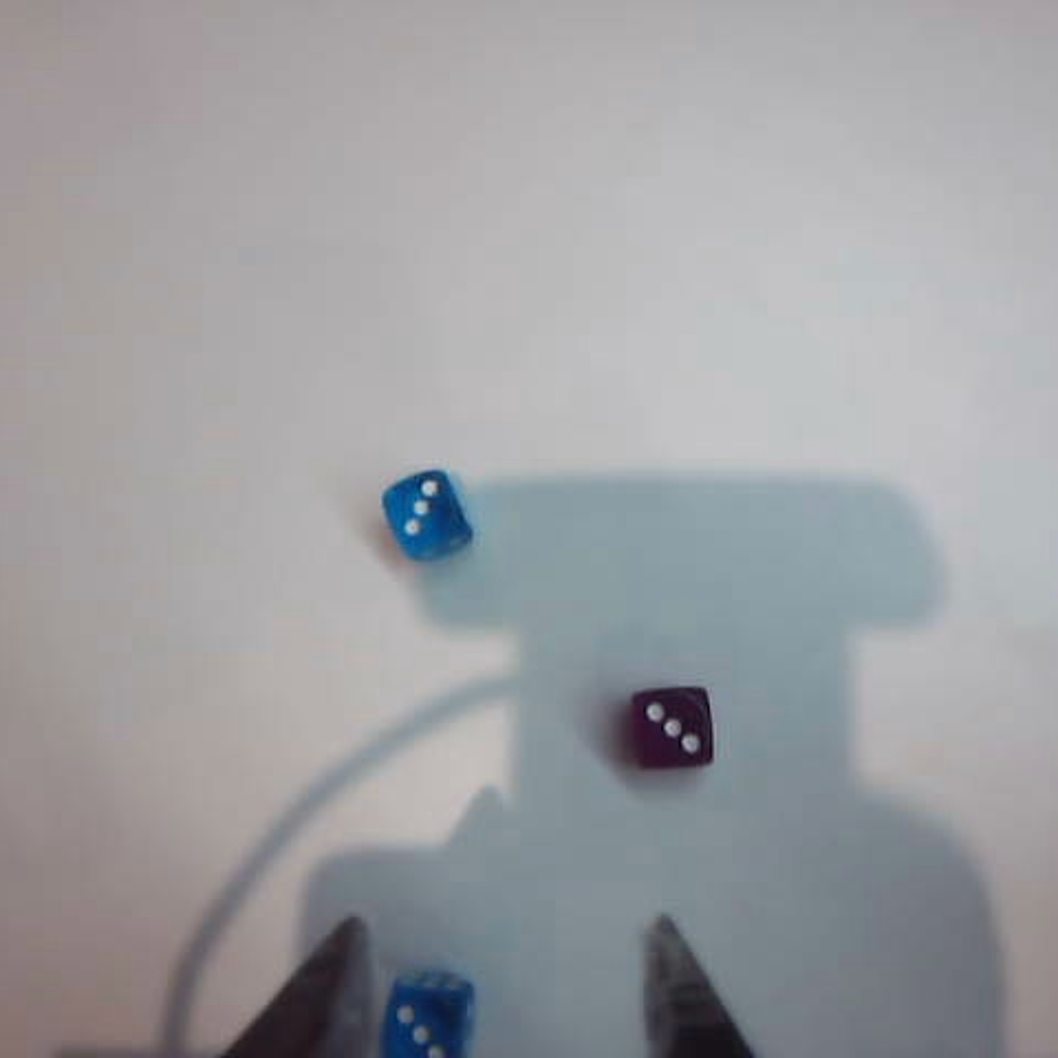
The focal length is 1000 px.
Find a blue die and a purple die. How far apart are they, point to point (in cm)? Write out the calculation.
Blue die: pixel (426, 1017), depth: about 14.3 cm
Purple die: pixel (673, 730), depth: about 15.1 cm
Offset in the image plane: about 5.3 cm
Depth offset = 15.1 - 14.3 = 0.8 cm
Straight-line distance = sqrt(offset in the image plane^2 + depth offset^2) = sqrt(5.3^2 + 0.8^2) = 5.4 cm
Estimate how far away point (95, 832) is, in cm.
16.4
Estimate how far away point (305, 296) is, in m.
0.182
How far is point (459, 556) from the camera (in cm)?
17.1
